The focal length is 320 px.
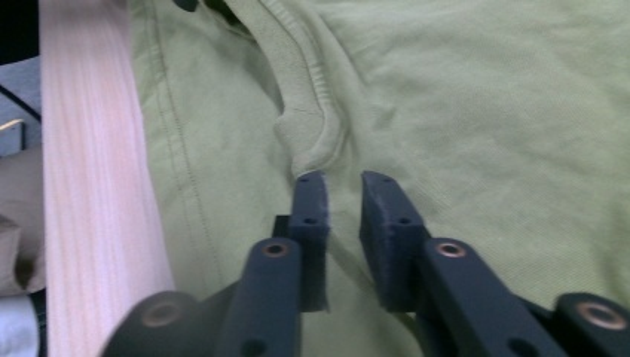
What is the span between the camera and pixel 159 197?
0.16 meters

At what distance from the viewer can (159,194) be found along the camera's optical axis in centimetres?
16.0

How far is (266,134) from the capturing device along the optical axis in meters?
0.17

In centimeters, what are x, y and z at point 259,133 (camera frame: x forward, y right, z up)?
(16.9, -2.9, 2.4)

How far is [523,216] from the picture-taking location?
12.3cm

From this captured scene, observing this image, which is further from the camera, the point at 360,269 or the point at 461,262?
the point at 360,269

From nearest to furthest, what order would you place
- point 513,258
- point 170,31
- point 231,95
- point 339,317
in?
point 339,317
point 513,258
point 231,95
point 170,31

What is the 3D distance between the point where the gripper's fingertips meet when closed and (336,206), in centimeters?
1.1

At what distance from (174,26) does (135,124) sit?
9.0 centimetres

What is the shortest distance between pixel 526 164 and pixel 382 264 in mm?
94

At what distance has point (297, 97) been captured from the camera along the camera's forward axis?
0.16m

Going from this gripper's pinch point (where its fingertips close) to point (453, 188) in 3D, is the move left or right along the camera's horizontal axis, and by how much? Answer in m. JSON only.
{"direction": "right", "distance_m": 0.048}

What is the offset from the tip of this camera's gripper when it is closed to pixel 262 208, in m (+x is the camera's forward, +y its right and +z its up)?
(0.034, -0.032, -0.005)

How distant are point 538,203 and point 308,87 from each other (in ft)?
0.38

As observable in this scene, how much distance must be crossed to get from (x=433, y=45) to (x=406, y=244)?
13.5cm

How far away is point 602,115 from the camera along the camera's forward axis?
13.9cm

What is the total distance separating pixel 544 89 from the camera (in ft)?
0.49

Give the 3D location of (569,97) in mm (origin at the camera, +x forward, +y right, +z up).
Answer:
(146, 117, 37)

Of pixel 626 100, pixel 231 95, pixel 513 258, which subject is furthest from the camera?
pixel 231 95

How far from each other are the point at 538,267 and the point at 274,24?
0.546ft

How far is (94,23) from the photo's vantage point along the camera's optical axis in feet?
0.85

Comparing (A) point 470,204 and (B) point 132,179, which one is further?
(B) point 132,179

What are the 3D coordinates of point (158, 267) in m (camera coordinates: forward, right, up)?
(0.141, -0.068, -0.039)

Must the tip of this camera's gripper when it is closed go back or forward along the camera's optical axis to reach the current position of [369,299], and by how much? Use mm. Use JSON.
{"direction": "back", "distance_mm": 17}

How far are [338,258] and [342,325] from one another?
0.02 meters

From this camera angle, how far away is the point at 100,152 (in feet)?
0.60
